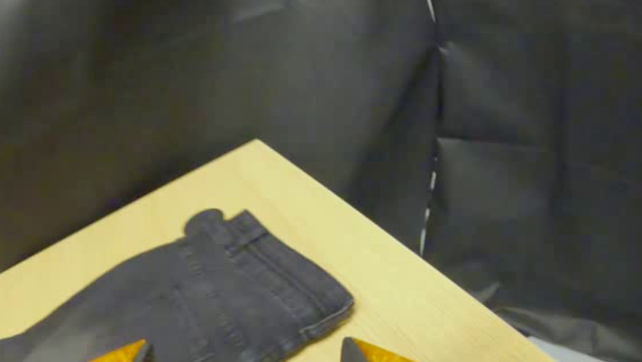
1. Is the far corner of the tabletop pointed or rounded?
The far corner of the tabletop is pointed.
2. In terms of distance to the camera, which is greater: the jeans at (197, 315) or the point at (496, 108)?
point at (496, 108)
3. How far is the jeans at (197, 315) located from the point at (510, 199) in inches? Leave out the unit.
28.2
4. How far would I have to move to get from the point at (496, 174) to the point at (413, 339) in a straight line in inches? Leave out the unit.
24.8
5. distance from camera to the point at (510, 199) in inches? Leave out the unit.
29.4
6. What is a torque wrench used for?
A torque wrench is used to tighten a nut or bolt to a set amount of torque.
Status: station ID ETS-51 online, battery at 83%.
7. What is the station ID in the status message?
The station ID is ETS-51.
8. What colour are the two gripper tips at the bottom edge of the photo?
The gripper tips are orange-yellow.
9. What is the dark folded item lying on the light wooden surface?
A pair of jeans
